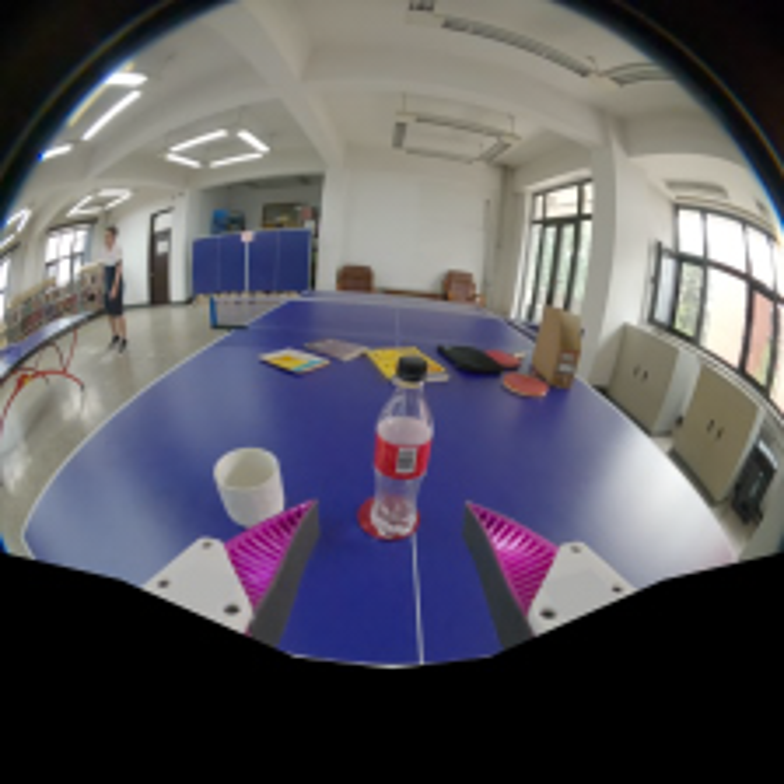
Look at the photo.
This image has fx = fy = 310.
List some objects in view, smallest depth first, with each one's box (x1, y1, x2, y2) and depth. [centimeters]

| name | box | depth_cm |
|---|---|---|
| clear plastic bottle | [371, 357, 434, 539] | 31.2 |
| white cup | [214, 448, 284, 528] | 32.7 |
| brown cardboard box | [532, 308, 581, 388] | 92.7 |
| red table tennis paddle | [500, 374, 550, 399] | 92.7 |
| yellow book | [368, 346, 448, 382] | 100.1 |
| black pouch | [438, 346, 508, 374] | 109.3 |
| red table tennis paddle | [483, 350, 522, 371] | 113.4 |
| brown chair | [336, 266, 374, 290] | 570.8 |
| brown chair | [444, 270, 483, 304] | 597.0 |

